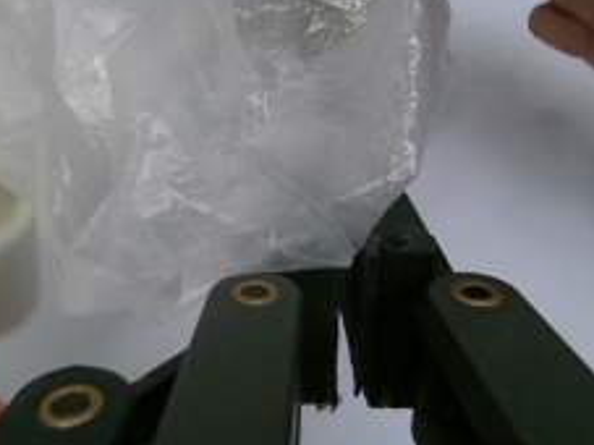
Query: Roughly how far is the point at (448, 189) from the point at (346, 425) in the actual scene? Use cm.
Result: 10.7
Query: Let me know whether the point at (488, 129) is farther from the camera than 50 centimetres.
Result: nope
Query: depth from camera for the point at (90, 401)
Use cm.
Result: 6.1
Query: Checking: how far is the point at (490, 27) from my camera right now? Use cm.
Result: 31.7
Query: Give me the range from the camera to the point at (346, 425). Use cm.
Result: 15.7
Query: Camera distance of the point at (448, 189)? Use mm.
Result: 226
